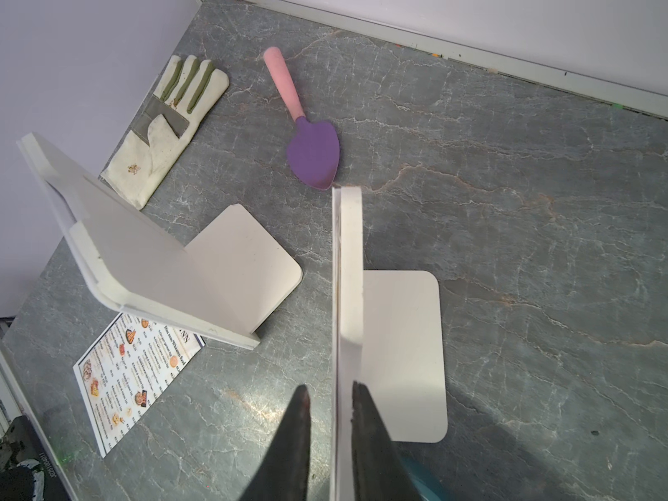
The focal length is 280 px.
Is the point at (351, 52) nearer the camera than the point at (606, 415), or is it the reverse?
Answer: the point at (606, 415)
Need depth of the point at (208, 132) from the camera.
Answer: 43.2 centimeters
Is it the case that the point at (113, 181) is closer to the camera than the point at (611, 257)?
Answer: no
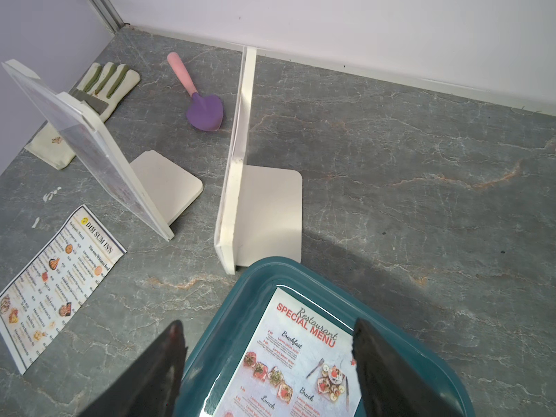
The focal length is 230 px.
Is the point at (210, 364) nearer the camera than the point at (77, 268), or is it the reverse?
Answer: the point at (210, 364)
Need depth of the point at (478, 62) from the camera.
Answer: 37.3 centimeters
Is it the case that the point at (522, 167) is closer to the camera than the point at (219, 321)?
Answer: no
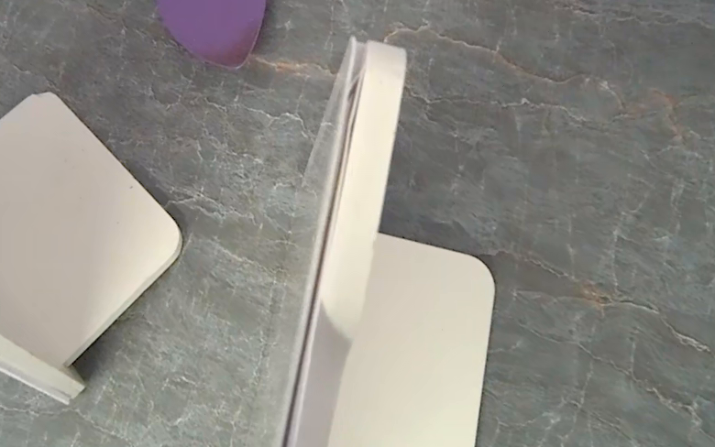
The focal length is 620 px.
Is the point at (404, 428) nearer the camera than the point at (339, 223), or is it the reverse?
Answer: the point at (339, 223)
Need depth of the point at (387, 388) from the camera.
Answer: 31.7 centimeters
